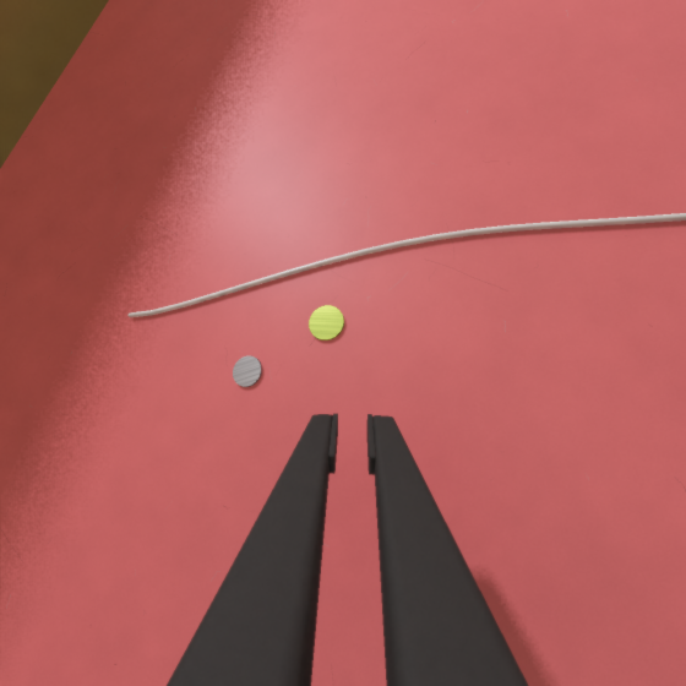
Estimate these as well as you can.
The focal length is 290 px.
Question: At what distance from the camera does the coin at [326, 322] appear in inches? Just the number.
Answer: 6.4

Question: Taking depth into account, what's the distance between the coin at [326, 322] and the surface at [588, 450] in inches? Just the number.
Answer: 5.2

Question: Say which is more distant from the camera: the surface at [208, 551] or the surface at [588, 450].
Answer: surface at [208, 551]

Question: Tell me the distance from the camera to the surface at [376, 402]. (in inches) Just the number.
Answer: 5.8

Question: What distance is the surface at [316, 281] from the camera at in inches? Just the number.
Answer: 6.8

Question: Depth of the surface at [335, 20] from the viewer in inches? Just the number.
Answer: 9.3

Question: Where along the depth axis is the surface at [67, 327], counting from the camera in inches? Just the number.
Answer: 8.2

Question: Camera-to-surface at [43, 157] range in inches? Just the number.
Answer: 10.8

